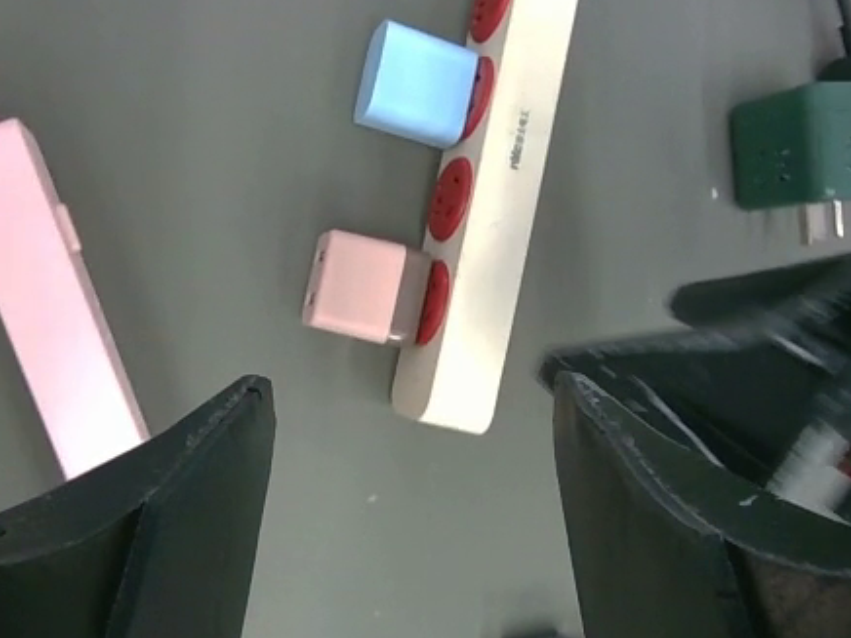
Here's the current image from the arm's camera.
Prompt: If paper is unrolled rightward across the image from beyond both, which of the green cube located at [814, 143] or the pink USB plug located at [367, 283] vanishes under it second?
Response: The green cube.

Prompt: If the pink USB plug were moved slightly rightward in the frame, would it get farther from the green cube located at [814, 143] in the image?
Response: No.

